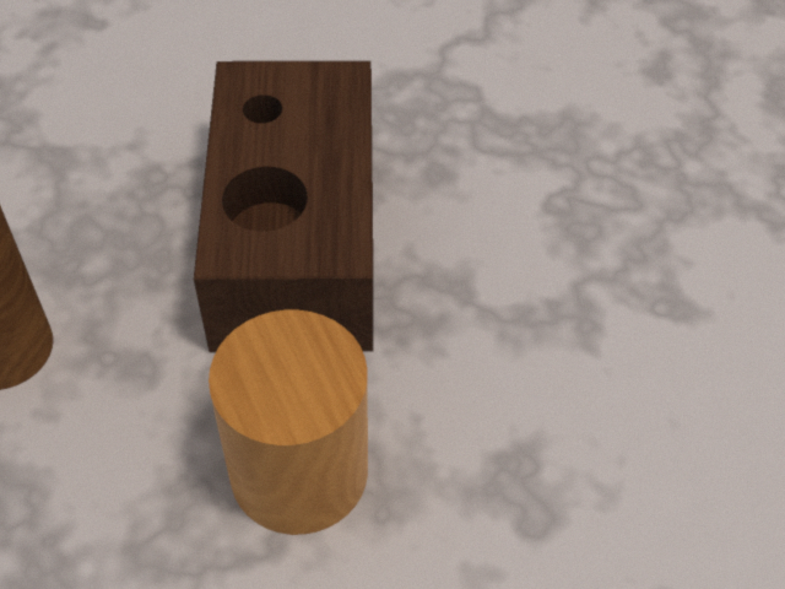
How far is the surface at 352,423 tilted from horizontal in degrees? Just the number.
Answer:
89
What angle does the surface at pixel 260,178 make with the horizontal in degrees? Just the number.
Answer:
90
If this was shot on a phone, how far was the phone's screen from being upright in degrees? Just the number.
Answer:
54
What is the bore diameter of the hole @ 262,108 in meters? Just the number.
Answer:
0.011
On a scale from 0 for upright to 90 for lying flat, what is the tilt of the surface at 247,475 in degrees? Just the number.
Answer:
0
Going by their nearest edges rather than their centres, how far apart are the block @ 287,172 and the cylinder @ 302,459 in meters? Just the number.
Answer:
0.017
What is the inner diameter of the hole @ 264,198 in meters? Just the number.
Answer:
0.021
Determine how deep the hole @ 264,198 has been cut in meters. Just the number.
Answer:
0.014
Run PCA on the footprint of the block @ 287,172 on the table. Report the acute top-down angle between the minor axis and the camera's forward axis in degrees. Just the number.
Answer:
89
